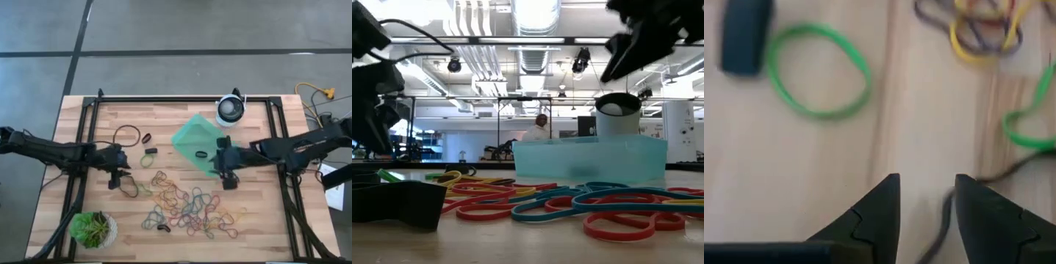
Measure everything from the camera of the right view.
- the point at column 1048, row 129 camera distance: 6 inches.
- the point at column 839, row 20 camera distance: 6 inches.
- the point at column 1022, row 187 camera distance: 5 inches.
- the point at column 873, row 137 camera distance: 6 inches.
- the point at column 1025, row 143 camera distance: 6 inches.
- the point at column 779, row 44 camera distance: 6 inches.
